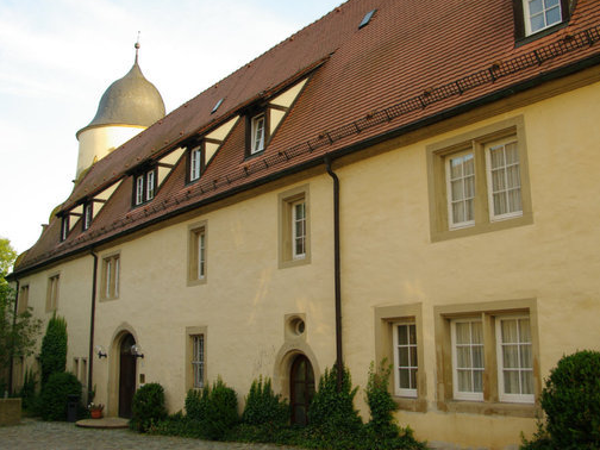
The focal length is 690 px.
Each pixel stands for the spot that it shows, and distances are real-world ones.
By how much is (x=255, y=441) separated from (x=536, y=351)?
6.63 m

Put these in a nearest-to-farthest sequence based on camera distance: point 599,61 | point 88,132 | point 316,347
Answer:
point 599,61
point 316,347
point 88,132

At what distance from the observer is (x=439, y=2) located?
14660mm

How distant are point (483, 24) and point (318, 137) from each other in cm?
391

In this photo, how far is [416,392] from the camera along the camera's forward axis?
37.7 ft

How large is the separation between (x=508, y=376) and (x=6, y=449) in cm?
1084

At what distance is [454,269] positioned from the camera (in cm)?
1085

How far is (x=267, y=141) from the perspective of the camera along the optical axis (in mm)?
16218

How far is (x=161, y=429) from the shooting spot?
55.7 ft

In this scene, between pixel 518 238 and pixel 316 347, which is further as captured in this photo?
pixel 316 347

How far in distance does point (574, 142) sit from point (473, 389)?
4.04 meters

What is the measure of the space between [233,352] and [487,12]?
29.4 feet

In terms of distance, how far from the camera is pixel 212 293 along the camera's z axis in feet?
54.9

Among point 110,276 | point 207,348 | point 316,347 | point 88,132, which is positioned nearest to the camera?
point 316,347

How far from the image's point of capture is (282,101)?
16.5m

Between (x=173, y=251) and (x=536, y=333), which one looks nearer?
(x=536, y=333)

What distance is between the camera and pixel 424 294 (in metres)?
11.3

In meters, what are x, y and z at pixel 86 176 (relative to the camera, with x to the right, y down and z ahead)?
(-10.46, -2.37, 34.38)

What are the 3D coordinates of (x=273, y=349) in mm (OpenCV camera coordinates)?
(-553, 2584, 14469)

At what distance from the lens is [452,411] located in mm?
10595

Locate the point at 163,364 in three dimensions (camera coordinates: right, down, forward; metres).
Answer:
(-3.57, 3.67, 18.43)

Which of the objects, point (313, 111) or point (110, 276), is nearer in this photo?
point (313, 111)

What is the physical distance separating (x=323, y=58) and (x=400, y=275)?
737 centimetres
